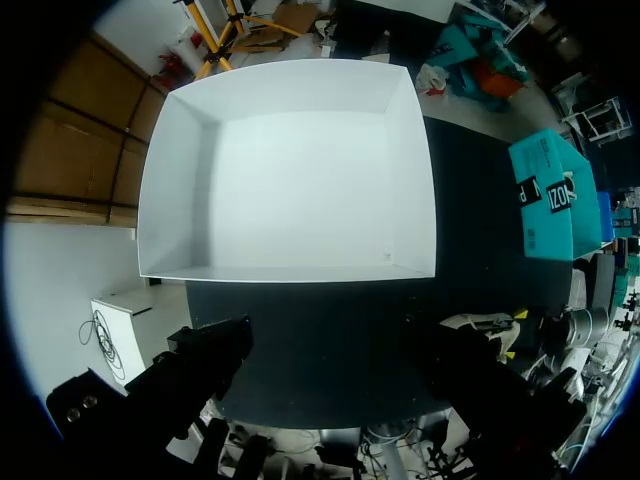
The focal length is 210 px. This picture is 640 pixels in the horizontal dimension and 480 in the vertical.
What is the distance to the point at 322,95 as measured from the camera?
0.960 ft

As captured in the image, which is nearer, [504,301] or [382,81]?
[382,81]

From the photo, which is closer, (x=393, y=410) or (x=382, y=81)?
(x=382, y=81)

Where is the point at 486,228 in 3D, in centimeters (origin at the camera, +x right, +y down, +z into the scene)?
(32.9, -4.1, 35.3)

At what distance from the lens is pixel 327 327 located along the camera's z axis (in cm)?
34.6

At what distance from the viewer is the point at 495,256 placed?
355 mm

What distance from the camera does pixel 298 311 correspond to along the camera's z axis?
345mm

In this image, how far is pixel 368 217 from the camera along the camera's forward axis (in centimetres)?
34.4

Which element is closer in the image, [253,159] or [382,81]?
[382,81]

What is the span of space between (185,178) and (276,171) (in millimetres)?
174

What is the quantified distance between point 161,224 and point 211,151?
175 millimetres

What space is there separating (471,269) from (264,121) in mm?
497

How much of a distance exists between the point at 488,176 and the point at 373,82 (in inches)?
12.54

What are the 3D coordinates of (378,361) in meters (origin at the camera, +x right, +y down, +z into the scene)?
(0.092, 0.215, 0.350)

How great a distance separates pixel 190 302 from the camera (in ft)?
1.112

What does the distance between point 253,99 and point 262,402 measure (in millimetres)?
596

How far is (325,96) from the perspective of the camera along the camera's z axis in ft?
0.969

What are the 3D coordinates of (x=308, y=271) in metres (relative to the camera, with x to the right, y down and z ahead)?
(-0.029, 0.033, 0.289)

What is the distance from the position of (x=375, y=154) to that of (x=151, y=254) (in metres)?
0.403

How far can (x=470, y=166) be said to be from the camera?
1.150 feet

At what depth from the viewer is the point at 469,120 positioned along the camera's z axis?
3.602 feet
